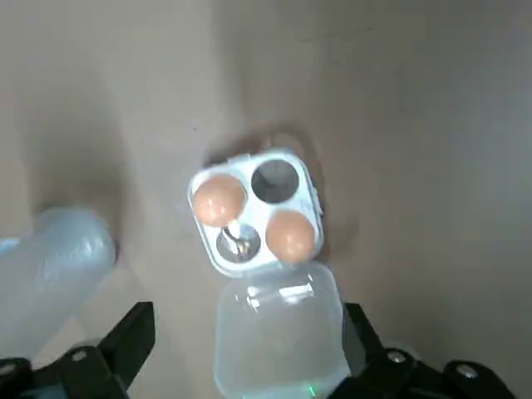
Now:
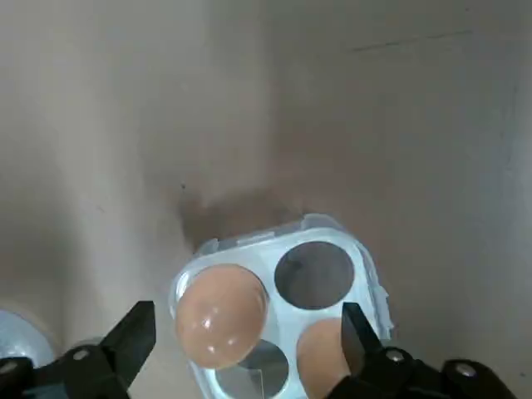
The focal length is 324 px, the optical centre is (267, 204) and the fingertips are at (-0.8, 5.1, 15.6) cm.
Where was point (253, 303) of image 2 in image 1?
[236, 193]
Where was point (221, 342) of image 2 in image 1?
[218, 212]
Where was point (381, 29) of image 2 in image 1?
[318, 26]
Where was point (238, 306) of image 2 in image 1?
[227, 193]
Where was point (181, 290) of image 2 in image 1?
[195, 188]
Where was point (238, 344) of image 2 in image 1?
[227, 213]
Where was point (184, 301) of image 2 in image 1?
[197, 192]
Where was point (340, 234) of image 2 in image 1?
[290, 154]
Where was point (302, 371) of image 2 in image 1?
[269, 242]
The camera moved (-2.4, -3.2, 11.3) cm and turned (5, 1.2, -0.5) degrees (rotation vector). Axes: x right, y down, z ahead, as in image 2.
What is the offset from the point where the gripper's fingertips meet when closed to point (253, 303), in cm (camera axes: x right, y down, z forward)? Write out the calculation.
Match in image 1: (236, 193)
Lens distortion: small
Corrected for the turn = (236, 193) rotated by (-5, -1.2, 0.5) degrees = (229, 221)
Disparity in y = 221 − 303 = -82 px
Pixels from centre = 221 − 204 = 17 px
Depth = (focal length × move down − pixels from centre × move ahead) / disparity = (324 × (-3.2) − 17 × 11.3) / (-82) = (-1036.8 − 192.1) / (-82) = -1228.9 / (-82) = 15.0 cm
Right of the camera = (x − centre x) × depth / focal length = (253 − 267) × 15.0 / 324 = -0.6 cm
Down from the camera = (y − centre y) × depth / focal length = (303 − 204) × 15.0 / 324 = 4.6 cm
Offset = (right, down, depth) − fingertips = (-0.6, 4.6, 15.0) − (-0.8, 5.1, 15.6) = (0.2, -0.5, -0.6) cm
Between the fingers? yes
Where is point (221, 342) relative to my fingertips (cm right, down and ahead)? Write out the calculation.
Match in image 1: (218, 212)
Lens distortion: small
Corrected for the turn = (218, 212) rotated by (-5, -1.2, 0.5) degrees = (211, 240)
Disparity in y = 240 − 342 = -102 px
Pixels from centre = 240 − 204 = 36 px
Depth = (focal length × move down − pixels from centre × move ahead) / disparity = (324 × (-3.2) − 36 × 11.3) / (-102) = (-1036.8 − 406.8) / (-102) = -1443.6 / (-102) = 14.2 cm
Right of the camera = (x − centre x) × depth / focal length = (221 − 267) × 14.2 / 324 = -2.0 cm
Down from the camera = (y − centre y) × depth / focal length = (342 − 204) × 14.2 / 324 = 6.0 cm
Offset = (right, down, depth) − fingertips = (-2.0, 6.0, 14.2) − (-0.8, 5.1, 15.6) = (-1.2, 0.9, -1.4) cm
Between the fingers? yes
